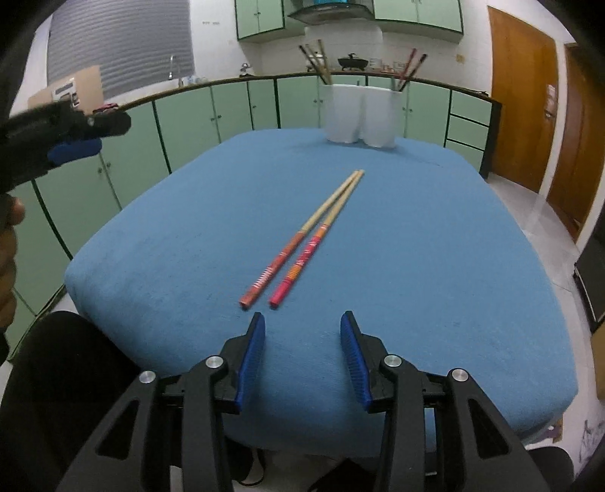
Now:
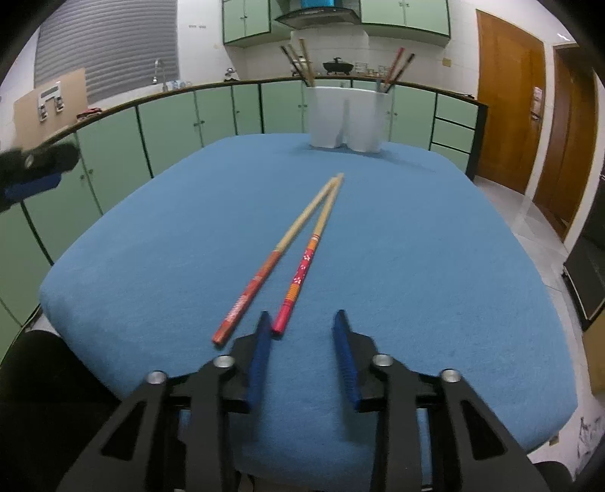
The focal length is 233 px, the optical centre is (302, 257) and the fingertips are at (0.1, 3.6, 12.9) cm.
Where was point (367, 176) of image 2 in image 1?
[382, 170]
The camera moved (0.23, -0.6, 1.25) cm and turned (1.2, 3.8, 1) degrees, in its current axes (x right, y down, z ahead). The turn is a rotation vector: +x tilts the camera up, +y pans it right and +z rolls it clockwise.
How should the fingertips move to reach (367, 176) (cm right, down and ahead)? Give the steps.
Same point in image 1: (382, 170)
Lens distortion: small
With the camera's turn undone = (382, 170) rotated by (-1.2, -3.8, -1) degrees = (363, 176)
Parallax in x = 363 - 367 = -4 px, too small to triangulate
Estimated depth ≈ 30.0 cm
Right of the camera ≈ 9.0 cm
Down from the camera ≈ -11.3 cm
From the fingertips = (right, down, depth) - fingertips = (9.0, -11.3, 30.0) - (0.1, 3.6, 12.9) = (8.9, -14.9, 17.1) cm
Between the fingers? no
